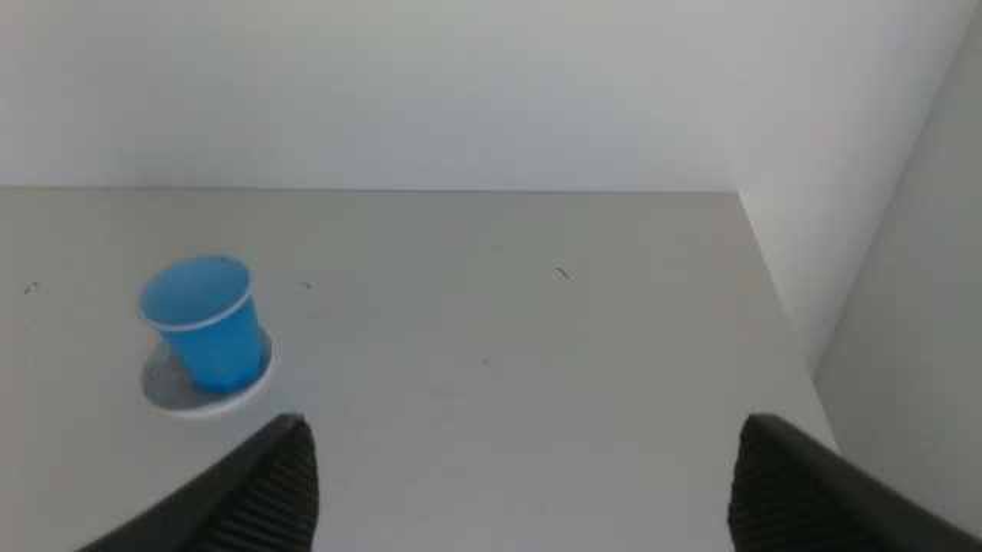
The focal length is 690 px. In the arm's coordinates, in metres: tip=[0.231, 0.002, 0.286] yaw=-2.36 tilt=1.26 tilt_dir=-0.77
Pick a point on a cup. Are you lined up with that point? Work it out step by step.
Cup: pixel (203, 321)
Spot straight below the gripper: below the picture
Error right in the picture: about -0.186 m
Error up in the picture: about 0.237 m
Picture right, in the arm's axes = (cos(yaw), sin(yaw)) = (cos(-2.36), sin(-2.36)) = (-0.710, -0.704)
Picture up, in the arm's axes = (-sin(yaw), cos(yaw)) = (0.704, -0.710)
Move = error right * picture right + error up * picture up = -0.186 * (-0.710, -0.704) + 0.237 * (0.704, -0.710) = (0.299, -0.037) m
Goal = tip + move = (0.231, 0.002) + (0.299, -0.037) = (0.530, -0.035) m
Length of the move = sqrt(0.299^2 + (-0.037)^2) = 0.301 m
Lined up (within 0.02 m)? 0.301 >= 0.02, so no
